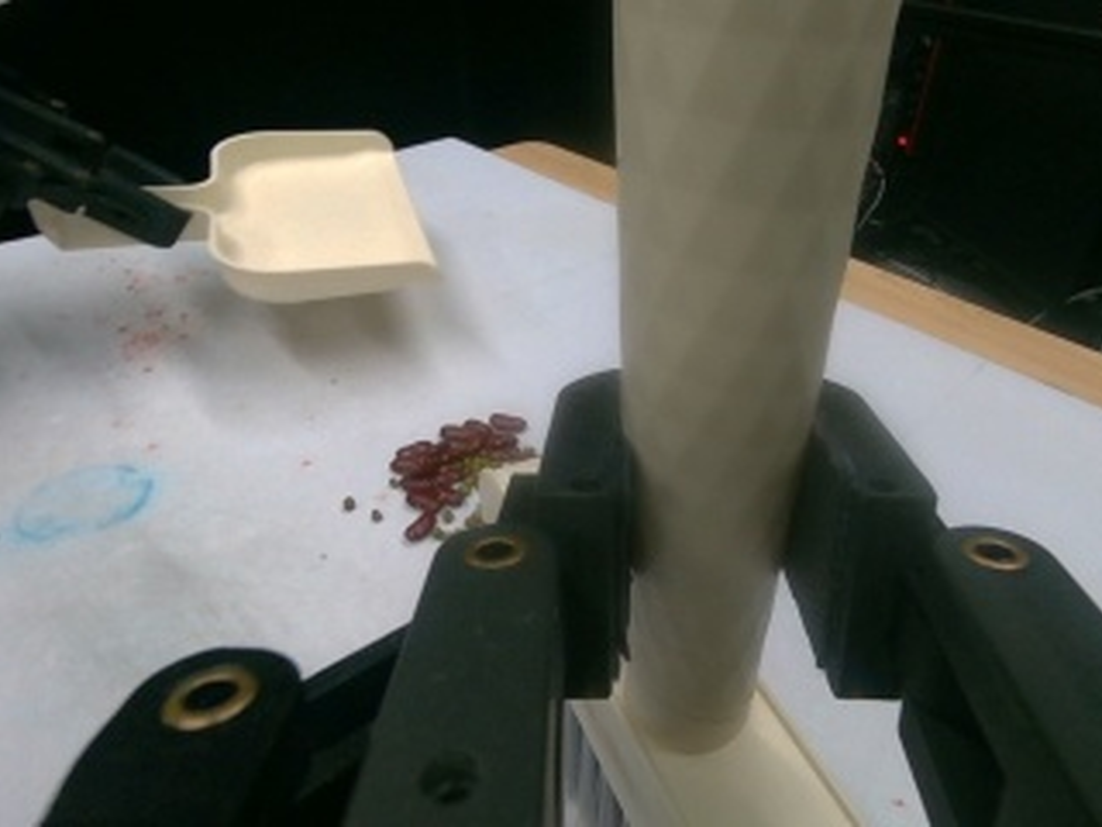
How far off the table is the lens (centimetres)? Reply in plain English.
It's 22.5 centimeters up.
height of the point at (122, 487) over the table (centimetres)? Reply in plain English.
Its height is 0.0 centimeters.
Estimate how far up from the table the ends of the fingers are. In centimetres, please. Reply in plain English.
I'd estimate 15.2 centimeters.
